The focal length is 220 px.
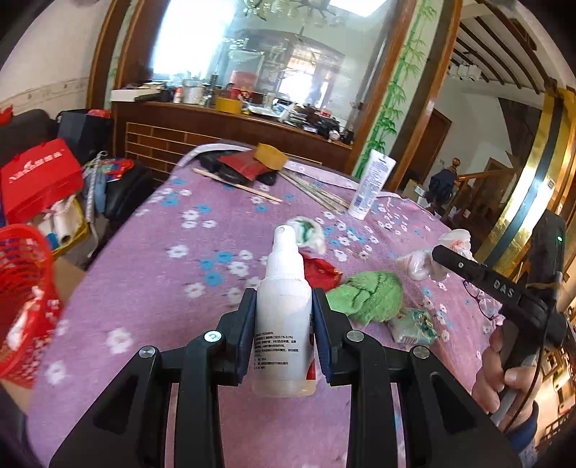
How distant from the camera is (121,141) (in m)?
0.815

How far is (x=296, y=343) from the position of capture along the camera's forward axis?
0.092m

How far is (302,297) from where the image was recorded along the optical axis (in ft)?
0.341

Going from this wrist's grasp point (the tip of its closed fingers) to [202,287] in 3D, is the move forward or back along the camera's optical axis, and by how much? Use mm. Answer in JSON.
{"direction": "forward", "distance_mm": 88}

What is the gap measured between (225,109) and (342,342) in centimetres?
88.3

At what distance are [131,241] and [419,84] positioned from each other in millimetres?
1246

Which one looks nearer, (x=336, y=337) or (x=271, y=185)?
(x=336, y=337)

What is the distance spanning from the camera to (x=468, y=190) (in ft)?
7.903

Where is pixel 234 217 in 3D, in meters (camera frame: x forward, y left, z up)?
(0.338, 0.079, 0.031)

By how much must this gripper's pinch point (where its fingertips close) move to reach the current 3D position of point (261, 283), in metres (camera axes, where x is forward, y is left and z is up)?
(-0.019, 0.012, 0.011)

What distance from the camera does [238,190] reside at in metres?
0.417

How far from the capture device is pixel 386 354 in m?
0.070

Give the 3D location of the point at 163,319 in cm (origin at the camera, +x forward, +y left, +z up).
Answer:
(17.4, 11.4, -7.6)

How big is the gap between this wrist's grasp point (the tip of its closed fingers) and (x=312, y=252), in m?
0.148

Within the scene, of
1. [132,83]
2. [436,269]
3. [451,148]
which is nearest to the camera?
[436,269]

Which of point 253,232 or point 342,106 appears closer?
point 253,232

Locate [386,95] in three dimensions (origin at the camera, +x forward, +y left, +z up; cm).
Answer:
(81.5, -48.0, 67.6)

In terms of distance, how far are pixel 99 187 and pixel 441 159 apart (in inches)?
205.08

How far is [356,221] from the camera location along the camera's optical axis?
472 mm

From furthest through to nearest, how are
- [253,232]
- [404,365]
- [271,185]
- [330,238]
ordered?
1. [271,185]
2. [330,238]
3. [253,232]
4. [404,365]

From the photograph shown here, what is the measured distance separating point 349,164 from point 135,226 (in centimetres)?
86.5

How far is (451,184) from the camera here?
7.222 feet

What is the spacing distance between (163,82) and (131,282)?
42.69 inches

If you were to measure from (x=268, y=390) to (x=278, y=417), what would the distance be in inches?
3.68

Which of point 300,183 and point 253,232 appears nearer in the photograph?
point 253,232

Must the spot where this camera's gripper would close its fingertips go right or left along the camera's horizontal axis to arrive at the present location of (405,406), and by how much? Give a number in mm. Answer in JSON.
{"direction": "right", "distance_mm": 41}

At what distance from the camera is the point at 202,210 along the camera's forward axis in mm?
327
